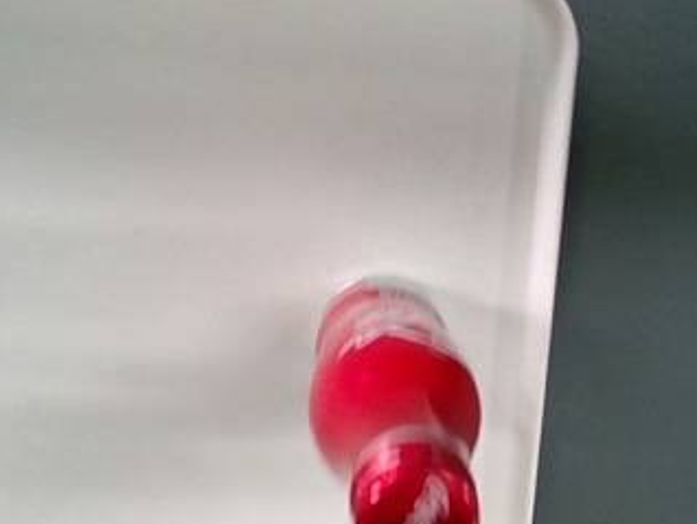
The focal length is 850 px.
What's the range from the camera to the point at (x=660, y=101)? Roughly 0.345 m from the viewpoint.
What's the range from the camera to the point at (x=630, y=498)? Roughly 0.364 m from the viewpoint.
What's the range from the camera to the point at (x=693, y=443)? Roughly 0.362 m from the viewpoint.
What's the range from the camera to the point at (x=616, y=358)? Roughly 0.356 m from the viewpoint.
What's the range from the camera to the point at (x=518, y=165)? Roughly 0.345 m from the viewpoint.
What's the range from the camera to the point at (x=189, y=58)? Roughly 0.335 m from the viewpoint.
